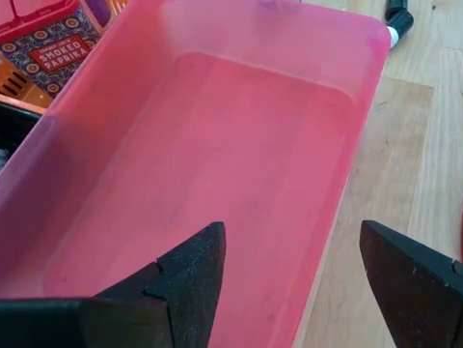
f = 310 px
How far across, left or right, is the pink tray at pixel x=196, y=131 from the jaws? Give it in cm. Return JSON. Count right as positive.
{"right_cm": -6.5}
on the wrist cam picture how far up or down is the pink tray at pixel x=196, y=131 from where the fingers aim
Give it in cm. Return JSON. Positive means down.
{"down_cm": -0.3}
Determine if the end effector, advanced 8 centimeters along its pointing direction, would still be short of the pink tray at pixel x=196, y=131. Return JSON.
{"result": true}
